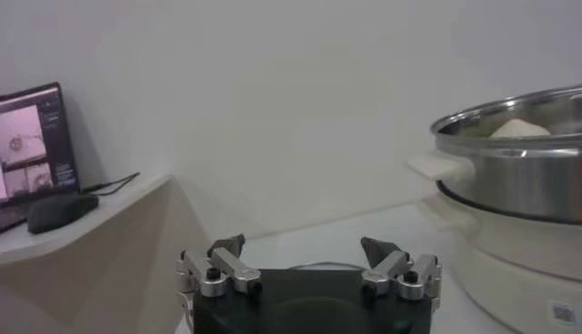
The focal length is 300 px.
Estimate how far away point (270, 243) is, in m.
0.663
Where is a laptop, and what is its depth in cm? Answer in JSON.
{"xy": [37, 160], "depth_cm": 63.0}
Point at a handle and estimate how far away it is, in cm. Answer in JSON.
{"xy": [437, 165], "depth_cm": 31.8}
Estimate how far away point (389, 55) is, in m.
0.604
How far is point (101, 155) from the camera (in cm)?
67.7
